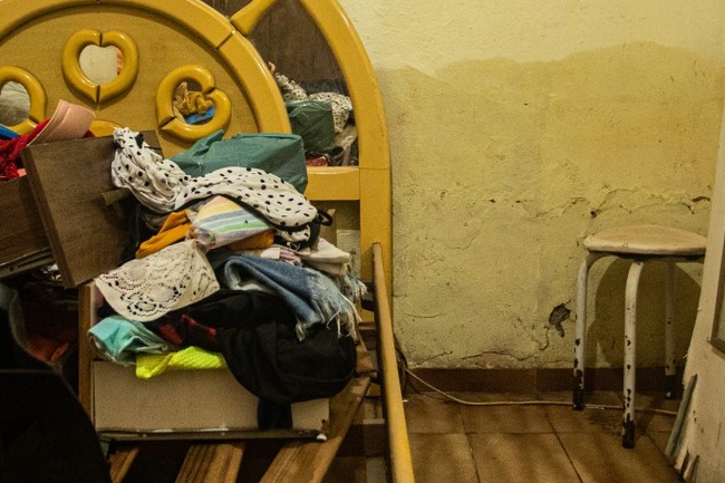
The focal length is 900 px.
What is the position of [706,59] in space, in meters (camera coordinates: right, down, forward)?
(1.06, -0.57, 2.76)

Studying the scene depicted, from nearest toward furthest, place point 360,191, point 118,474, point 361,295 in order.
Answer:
1. point 118,474
2. point 361,295
3. point 360,191

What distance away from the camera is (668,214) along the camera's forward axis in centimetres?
285

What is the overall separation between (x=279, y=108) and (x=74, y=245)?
39.5 inches

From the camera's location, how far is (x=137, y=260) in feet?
5.42

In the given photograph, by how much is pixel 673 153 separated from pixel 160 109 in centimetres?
157

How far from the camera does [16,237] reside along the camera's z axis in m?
1.54

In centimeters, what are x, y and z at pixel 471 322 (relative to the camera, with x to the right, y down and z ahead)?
(34, 25, 290)

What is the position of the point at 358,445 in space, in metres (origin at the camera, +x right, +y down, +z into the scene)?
(-0.01, 0.38, 1.77)

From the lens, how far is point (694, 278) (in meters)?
2.87

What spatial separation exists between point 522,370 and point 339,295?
1431 millimetres

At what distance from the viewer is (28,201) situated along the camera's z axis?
1.54 metres

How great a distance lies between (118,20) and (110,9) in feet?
0.14

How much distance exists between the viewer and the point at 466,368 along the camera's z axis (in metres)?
2.93

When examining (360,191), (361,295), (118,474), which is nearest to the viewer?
(118,474)

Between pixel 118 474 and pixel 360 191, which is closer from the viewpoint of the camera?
pixel 118 474

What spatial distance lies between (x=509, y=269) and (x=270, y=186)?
4.03 feet

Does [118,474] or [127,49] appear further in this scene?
[127,49]

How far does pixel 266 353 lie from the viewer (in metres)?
1.50

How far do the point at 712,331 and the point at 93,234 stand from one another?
61.1 inches

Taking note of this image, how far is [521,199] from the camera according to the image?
2.83 m

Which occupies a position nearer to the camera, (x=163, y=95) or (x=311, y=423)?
(x=311, y=423)

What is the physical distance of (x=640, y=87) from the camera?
2.77 metres
